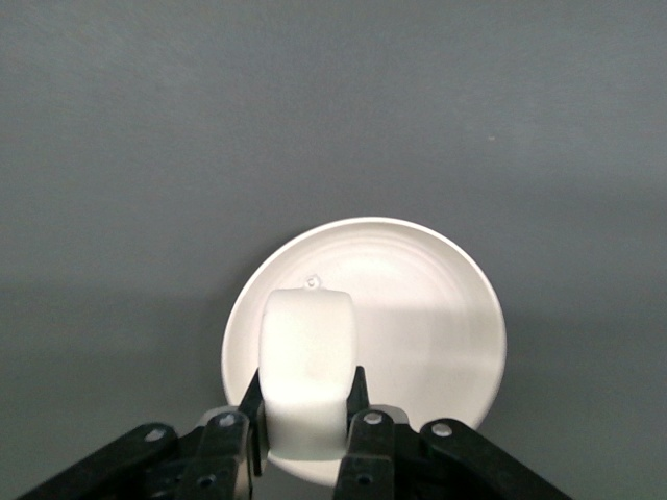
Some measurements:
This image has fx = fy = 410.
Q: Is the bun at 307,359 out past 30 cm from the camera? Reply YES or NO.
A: NO
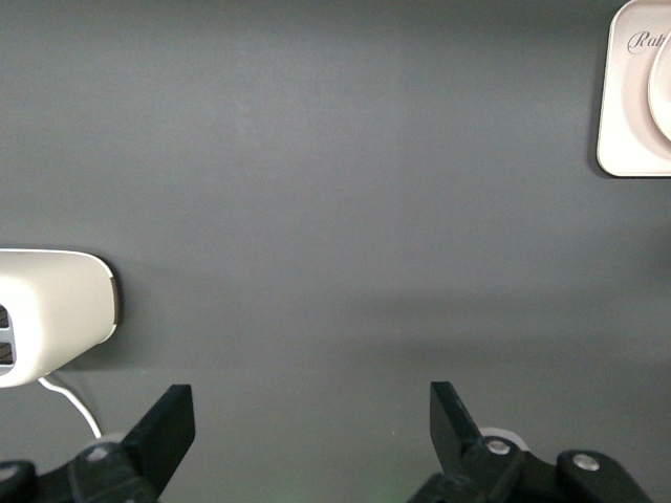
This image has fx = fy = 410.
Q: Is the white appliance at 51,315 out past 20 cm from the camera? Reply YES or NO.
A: YES
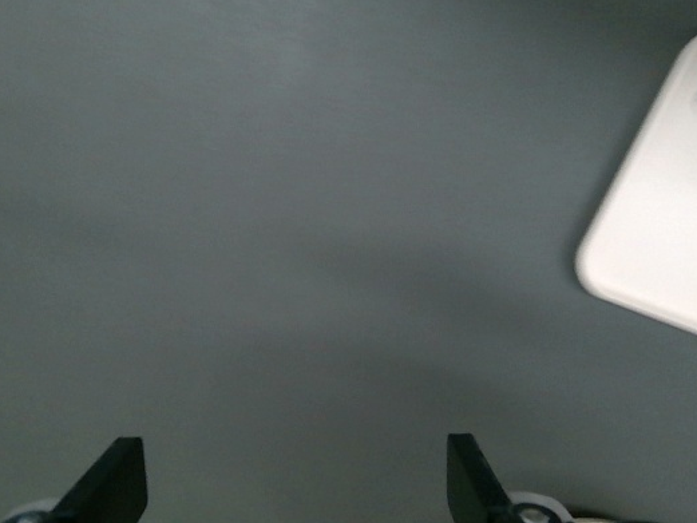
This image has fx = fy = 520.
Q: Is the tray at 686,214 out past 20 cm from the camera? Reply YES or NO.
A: YES
